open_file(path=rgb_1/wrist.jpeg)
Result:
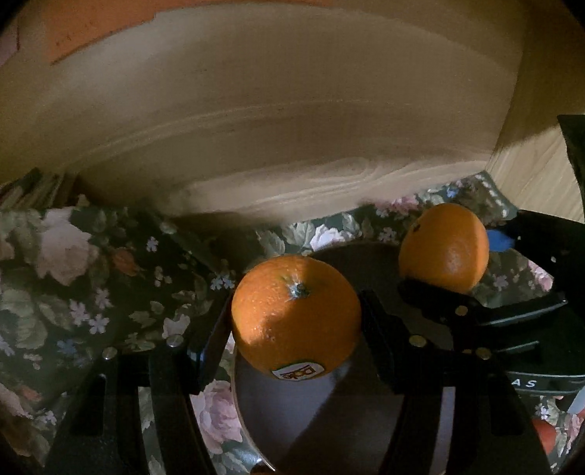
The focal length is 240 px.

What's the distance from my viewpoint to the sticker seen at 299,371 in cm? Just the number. 8.5
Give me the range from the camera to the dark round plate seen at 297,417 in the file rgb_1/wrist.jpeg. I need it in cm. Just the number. 11.7
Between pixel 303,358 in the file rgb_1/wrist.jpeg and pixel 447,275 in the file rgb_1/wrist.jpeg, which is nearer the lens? pixel 303,358 in the file rgb_1/wrist.jpeg
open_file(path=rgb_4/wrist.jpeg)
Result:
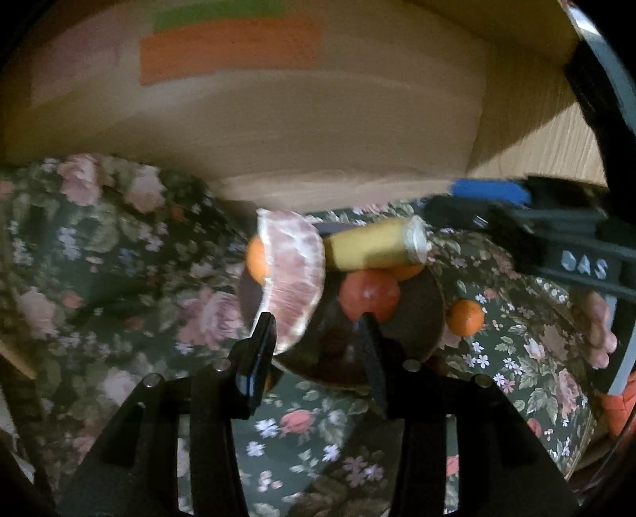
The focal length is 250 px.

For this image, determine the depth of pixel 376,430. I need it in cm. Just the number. 13.9
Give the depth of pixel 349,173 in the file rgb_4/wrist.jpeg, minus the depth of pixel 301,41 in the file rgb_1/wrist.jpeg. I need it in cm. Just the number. 21.3
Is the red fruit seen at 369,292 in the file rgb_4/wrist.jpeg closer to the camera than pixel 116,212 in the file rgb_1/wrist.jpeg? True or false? false
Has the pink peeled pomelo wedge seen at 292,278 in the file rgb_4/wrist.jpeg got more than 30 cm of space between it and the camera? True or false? false
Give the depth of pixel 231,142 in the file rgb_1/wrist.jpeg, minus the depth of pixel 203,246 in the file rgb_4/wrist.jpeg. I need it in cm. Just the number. -7.9
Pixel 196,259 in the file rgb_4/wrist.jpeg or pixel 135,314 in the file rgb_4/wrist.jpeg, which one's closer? pixel 135,314 in the file rgb_4/wrist.jpeg
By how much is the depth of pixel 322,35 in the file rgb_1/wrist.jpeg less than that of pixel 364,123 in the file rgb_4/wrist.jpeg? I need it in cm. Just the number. 16.8
